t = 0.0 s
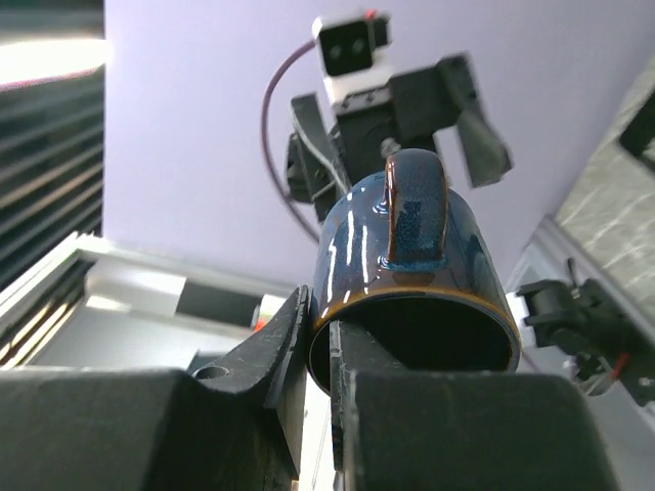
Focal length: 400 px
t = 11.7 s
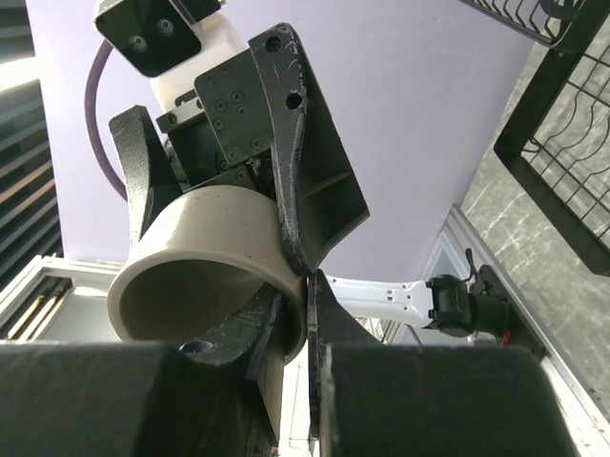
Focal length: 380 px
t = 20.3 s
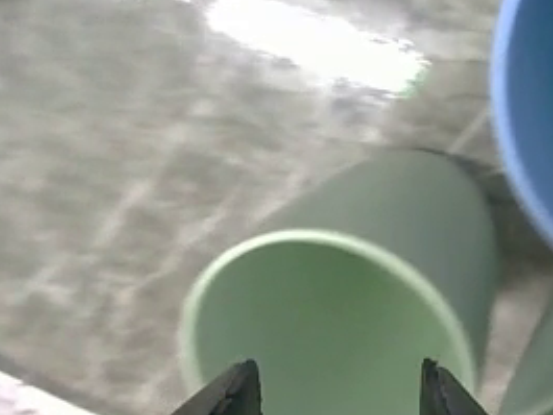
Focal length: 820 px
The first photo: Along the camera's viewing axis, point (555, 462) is 2.8 cm out.
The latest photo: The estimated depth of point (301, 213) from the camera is 20.5 cm.
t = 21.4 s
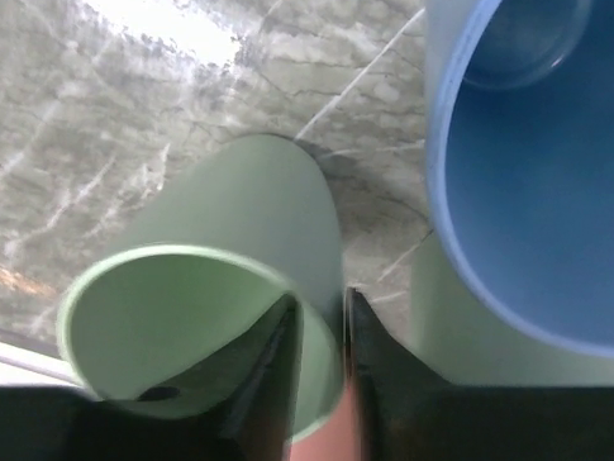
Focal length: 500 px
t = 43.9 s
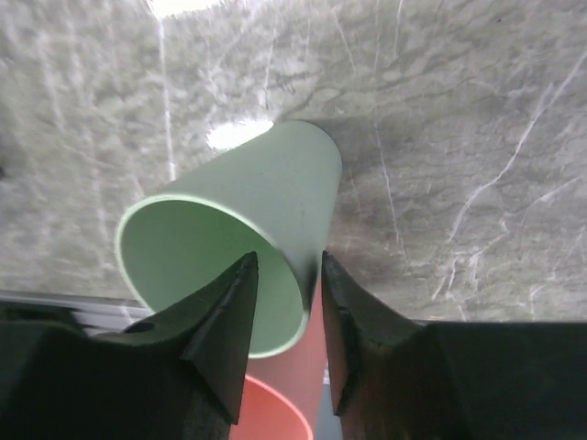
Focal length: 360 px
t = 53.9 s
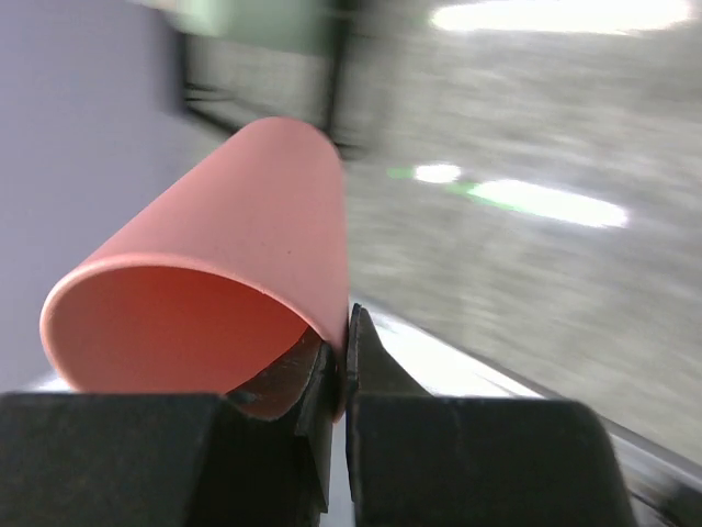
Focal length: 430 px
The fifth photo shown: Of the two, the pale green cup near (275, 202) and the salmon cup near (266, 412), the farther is the salmon cup.
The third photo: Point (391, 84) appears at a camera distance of 27.8 cm.
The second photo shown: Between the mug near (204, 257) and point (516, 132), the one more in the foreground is the mug near (204, 257).
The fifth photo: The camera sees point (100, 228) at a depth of 35.6 cm.
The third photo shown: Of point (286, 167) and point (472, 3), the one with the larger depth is point (286, 167).
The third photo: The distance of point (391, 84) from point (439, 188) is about 5.1 cm.
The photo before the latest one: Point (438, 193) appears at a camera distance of 23.2 cm.
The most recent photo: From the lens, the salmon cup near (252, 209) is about 12.2 cm away.
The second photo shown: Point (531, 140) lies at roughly 58.3 cm from the camera.
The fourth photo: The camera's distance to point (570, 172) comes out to 13.5 cm.
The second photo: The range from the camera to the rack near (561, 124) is 54.0 cm.
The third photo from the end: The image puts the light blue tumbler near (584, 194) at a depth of 12.5 cm.
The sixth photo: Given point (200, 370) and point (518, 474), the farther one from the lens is point (200, 370).
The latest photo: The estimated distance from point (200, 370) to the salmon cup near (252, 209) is 6.8 cm.
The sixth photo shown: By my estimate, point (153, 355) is 14.6 cm from the camera.
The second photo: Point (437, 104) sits 71.9 cm from the camera.
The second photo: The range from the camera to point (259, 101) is 18.8 cm.
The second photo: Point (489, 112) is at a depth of 72.8 cm.
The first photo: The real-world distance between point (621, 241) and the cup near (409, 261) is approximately 64.7 cm.
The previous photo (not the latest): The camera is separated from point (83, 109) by 28.3 cm.
